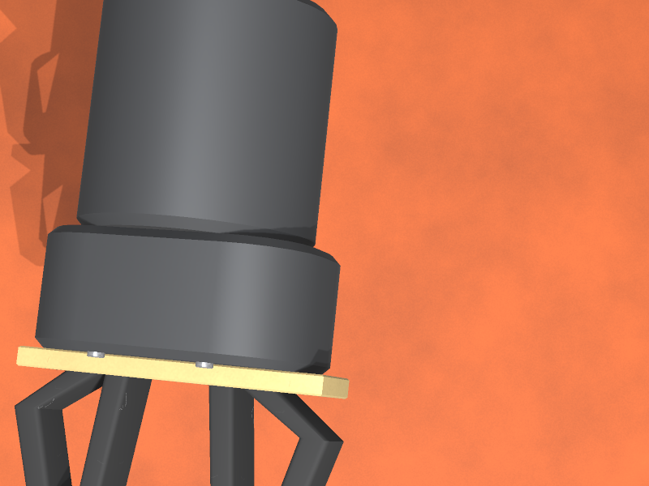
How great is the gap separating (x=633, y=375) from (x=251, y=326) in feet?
1.312

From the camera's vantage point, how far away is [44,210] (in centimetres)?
72.3

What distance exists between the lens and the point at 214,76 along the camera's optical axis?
15.04 inches

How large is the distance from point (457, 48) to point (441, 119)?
4.1 cm

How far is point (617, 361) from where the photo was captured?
728 mm

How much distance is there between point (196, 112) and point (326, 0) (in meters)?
0.379

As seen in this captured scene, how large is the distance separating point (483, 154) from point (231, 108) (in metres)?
0.374

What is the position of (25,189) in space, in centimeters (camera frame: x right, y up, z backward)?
(-15.8, 2.8, -72.4)

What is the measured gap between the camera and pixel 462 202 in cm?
73.5

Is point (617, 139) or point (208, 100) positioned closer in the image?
point (208, 100)

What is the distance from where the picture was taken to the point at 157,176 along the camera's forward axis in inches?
14.95

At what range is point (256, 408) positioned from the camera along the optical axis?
715mm

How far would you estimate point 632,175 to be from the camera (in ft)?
2.431

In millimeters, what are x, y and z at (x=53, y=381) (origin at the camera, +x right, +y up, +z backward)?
(-81, -41, -412)

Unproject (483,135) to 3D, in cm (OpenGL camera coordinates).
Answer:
(8.6, 5.8, -74.0)

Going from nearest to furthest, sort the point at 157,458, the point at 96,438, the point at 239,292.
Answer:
the point at 239,292, the point at 96,438, the point at 157,458

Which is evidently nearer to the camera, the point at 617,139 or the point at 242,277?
the point at 242,277

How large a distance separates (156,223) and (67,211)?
13.98 inches

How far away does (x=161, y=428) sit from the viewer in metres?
0.712

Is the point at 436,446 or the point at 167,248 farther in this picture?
the point at 436,446

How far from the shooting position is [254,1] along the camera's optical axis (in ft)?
1.267

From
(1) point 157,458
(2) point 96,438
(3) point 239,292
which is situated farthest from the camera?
(1) point 157,458
